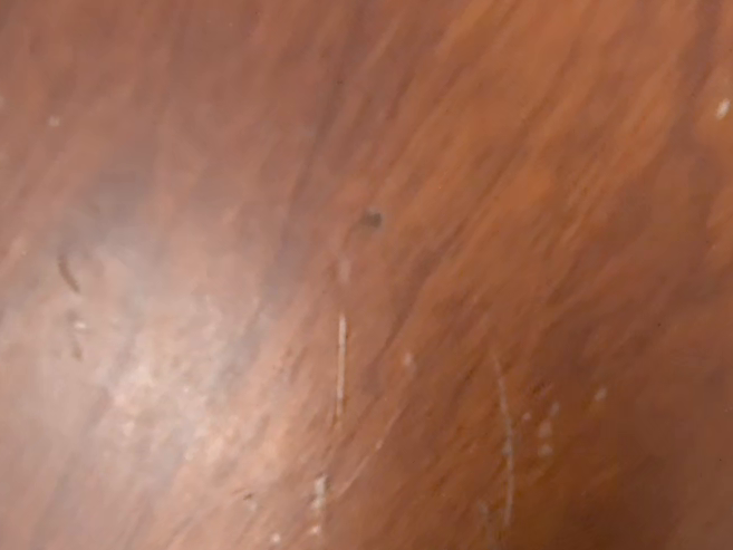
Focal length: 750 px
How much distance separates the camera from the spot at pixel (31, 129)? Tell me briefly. The camera is 8.1 centimeters from the spot at pixel (31, 129).
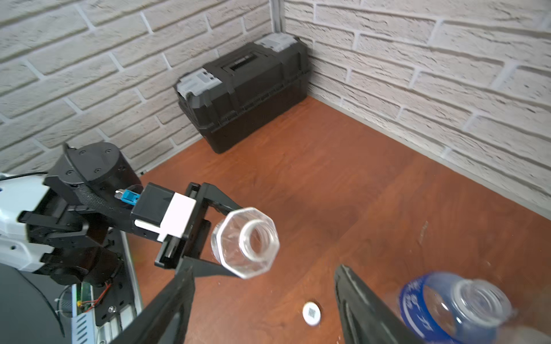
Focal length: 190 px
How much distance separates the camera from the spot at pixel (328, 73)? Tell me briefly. The camera is 61.8 centimeters from the spot at pixel (328, 73).
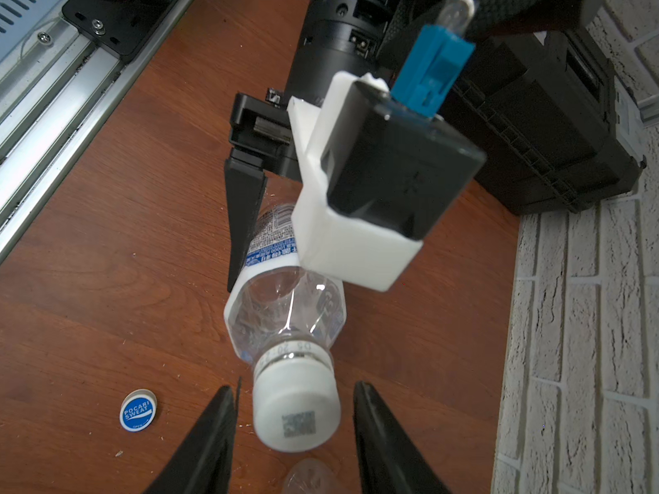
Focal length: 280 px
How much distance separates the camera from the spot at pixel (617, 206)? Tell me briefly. The camera is 55.0 centimeters from the spot at pixel (617, 206).
